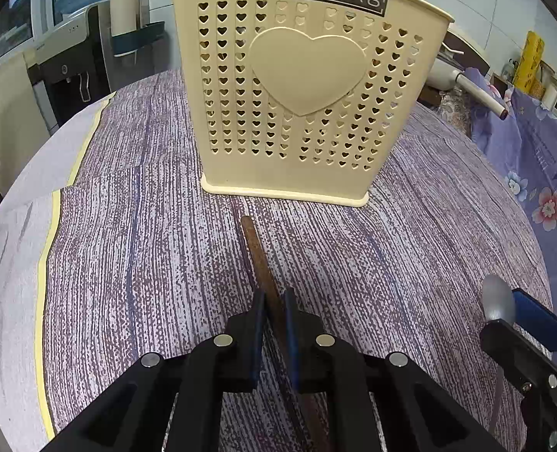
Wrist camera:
What's the distance from my viewpoint to the surface at (152,78)?
Answer:
~34.8cm.
camera to the surface at (170,149) distance pls
Answer:
~20.1cm.
Which one is more in the foreground, the surface at (177,192) or the surface at (343,106)?
Answer:
The surface at (343,106).
Let me check the distance from the surface at (177,192) to the surface at (170,149).
Answer:
~6.1cm.
